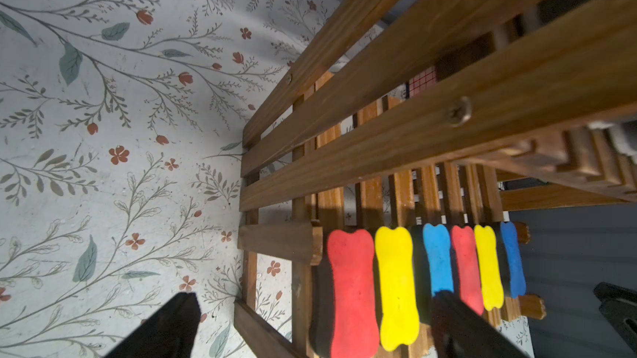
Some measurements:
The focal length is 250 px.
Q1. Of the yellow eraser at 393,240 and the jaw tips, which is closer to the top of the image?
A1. the yellow eraser at 393,240

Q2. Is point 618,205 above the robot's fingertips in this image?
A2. yes

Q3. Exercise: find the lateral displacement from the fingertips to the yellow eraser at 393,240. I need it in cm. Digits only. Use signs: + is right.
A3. 6

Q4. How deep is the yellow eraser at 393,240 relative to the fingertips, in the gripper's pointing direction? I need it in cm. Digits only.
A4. 7

